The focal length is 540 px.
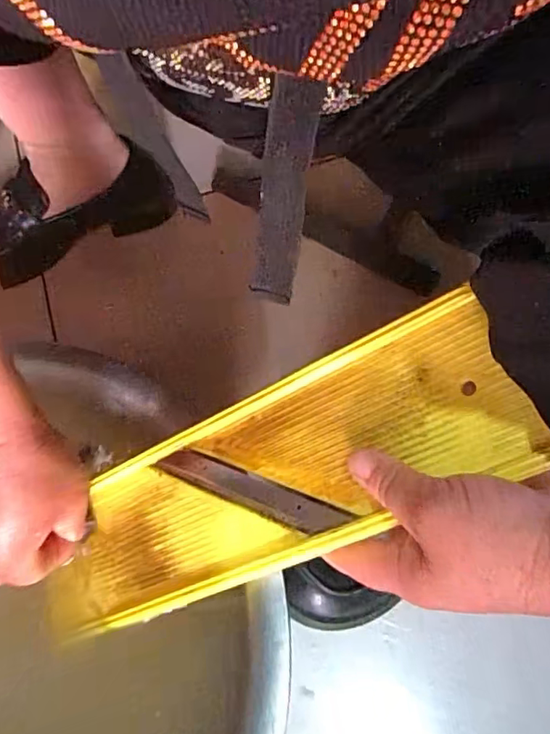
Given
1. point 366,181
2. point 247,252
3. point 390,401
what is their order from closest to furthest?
point 390,401 → point 366,181 → point 247,252

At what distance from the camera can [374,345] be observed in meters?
0.301

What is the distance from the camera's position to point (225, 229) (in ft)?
2.064

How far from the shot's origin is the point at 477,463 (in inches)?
10.44

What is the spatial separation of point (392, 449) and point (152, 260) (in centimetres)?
43.8

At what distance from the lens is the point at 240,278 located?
2.079ft

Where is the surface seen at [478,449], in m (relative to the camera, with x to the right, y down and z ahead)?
(0.100, 0.040, 0.266)

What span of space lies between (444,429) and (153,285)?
1.463 ft

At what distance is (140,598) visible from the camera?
0.351 m

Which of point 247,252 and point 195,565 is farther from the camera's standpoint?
point 247,252

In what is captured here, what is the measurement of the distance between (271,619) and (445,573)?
134mm

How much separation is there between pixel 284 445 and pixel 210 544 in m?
0.076

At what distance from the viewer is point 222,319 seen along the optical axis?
0.638m

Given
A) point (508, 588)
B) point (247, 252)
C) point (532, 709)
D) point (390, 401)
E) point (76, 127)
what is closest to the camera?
point (508, 588)

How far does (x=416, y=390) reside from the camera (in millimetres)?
284

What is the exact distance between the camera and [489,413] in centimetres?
26.5

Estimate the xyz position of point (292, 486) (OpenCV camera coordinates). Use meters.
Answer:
(0.010, 0.068, 0.312)

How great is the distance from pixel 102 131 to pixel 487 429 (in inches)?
17.94

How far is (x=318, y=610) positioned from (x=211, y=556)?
0.133 metres

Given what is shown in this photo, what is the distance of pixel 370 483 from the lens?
277 mm

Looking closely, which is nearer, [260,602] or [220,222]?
[260,602]

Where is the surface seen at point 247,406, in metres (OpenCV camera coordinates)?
(-0.017, 0.025, 0.337)

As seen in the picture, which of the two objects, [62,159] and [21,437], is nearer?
[21,437]
